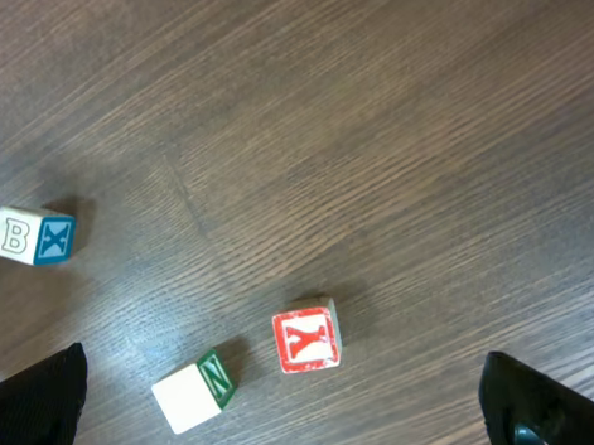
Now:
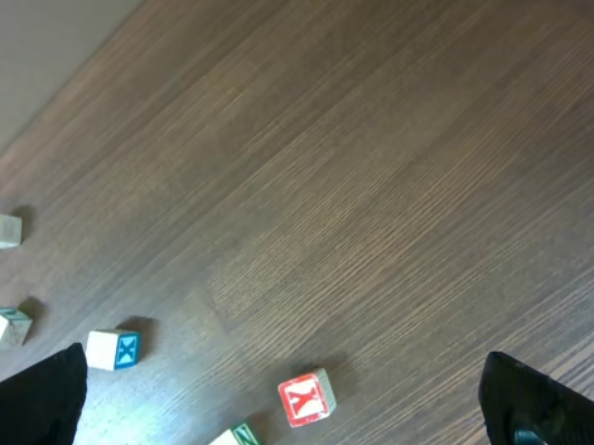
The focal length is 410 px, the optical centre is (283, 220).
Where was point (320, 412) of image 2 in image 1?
[328, 359]
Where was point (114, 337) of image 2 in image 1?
[37, 219]
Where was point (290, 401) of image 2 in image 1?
[287, 339]
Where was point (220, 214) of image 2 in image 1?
[209, 63]
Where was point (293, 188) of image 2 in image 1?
[325, 39]
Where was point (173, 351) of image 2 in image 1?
[122, 248]
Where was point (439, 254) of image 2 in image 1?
[524, 166]
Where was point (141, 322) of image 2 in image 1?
[79, 203]
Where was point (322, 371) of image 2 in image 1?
[330, 302]
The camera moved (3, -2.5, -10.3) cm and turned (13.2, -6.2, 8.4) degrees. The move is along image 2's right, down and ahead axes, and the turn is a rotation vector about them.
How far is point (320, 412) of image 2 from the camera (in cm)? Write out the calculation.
Match in image 1: (328, 359)
Lens distortion: small
Corrected for the turn = (328, 359) rotated by (-13.2, 6.2, -8.4) degrees = (412, 467)
Parallax in x = 412 - 320 = 92 px
Pixels from centre = 412 - 283 = 129 px
Depth = (focal length * move right - pixels from centre * move ahead) / parallax = (410 * 3 - 129 * (-10.3)) / 92 = (1230 - (-1328.7)) / 92 = 2558.7 / 92 = 27.8 cm
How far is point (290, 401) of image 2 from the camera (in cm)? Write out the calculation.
Match in image 1: (287, 339)
Lens distortion: small
Corrected for the turn = (287, 339) rotated by (-13.2, 6.2, -8.4) degrees = (361, 447)
Parallax in x = 361 - 290 = 71 px
Pixels from centre = 361 - 283 = 78 px
Depth = (focal length * move right - pixels from centre * move ahead) / parallax = (410 * 3 - 78 * (-10.3)) / 71 = (1230 - (-803.4)) / 71 = 2033.4 / 71 = 28.6 cm
